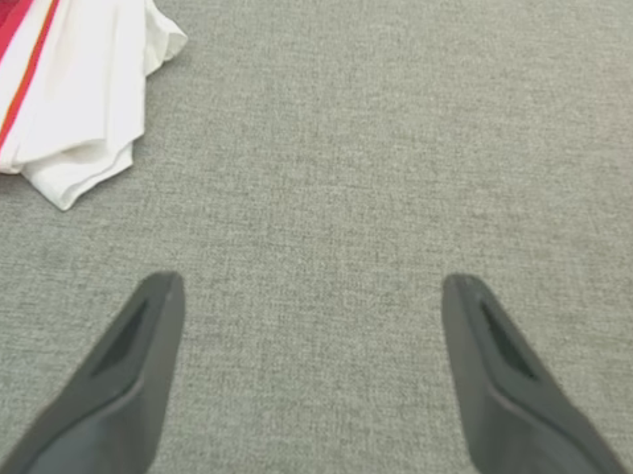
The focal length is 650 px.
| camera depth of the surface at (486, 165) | 230 mm |
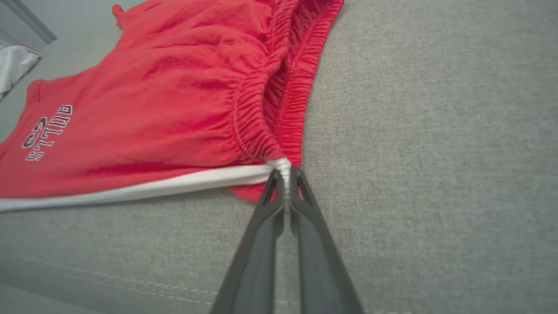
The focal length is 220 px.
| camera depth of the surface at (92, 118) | 180 mm |
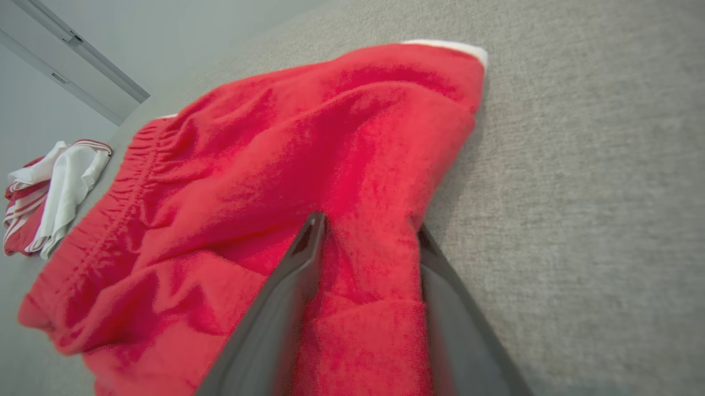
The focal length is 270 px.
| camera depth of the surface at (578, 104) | 91 mm |
